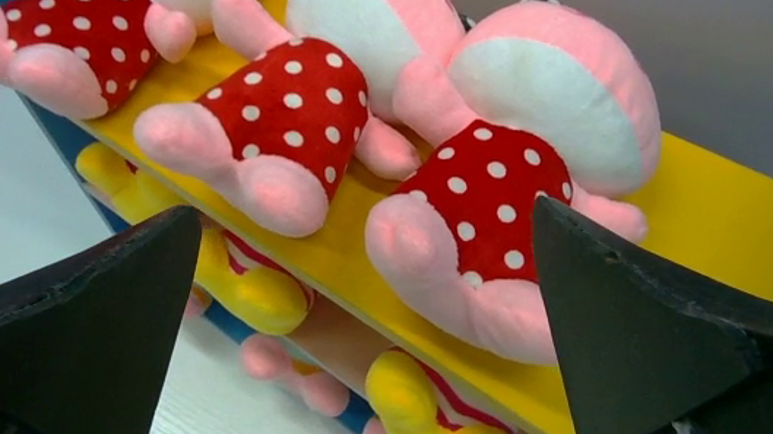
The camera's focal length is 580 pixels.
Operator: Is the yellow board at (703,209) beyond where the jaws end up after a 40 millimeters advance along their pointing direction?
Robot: yes
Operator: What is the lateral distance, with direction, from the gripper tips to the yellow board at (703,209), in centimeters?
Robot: right by 18.1 centimeters
